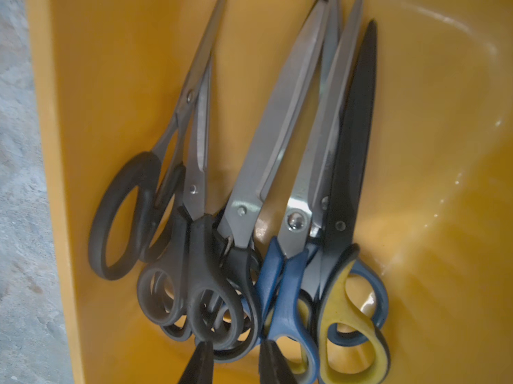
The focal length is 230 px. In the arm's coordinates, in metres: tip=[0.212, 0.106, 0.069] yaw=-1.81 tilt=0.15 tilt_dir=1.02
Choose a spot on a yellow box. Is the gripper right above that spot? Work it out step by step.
Yellow box: pixel (465, 233)
Going straight down, the gripper lands at: (247, 299)
Error right in the image ≈ 0.097 m
Error up in the image ≈ 0.035 m
Image right, in the arm's axes = (cos(yaw), sin(yaw)) = (cos(-1.81), sin(-1.81)) = (-0.237, -0.972)
Image up, in the arm's axes = (-sin(yaw), cos(yaw)) = (0.972, -0.237)
Move = error right * image right + error up * image up = 0.097 * (-0.237, -0.972) + 0.035 * (0.972, -0.237) = (0.011, -0.103) m
Goal = tip + move = (0.212, 0.106) + (0.011, -0.103) = (0.223, 0.003) m
Distance to move = sqrt(0.011^2 + (-0.103)^2) = 0.104 m
Lined up (within 0.02 m)? 0.104 >= 0.02, so no
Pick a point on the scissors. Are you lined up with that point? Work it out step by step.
Scissors: pixel (139, 174)
Going straight down, the gripper lands at: (247, 299)
Error right in the image ≈ -0.042 m
Error up in the image ≈ 0.061 m
Image right, in the arm's axes = (cos(yaw), sin(yaw)) = (cos(-1.81), sin(-1.81)) = (-0.237, -0.972)
Image up, in the arm's axes = (-sin(yaw), cos(yaw)) = (0.972, -0.237)
Move = error right * image right + error up * image up = -0.042 * (-0.237, -0.972) + 0.061 * (0.972, -0.237) = (0.069, 0.026) m
Goal = tip + move = (0.212, 0.106) + (0.069, 0.026) = (0.281, 0.132) m
Distance to move = sqrt(0.069^2 + 0.026^2) = 0.074 m
Lined up (within 0.02 m)? 0.074 >= 0.02, so no
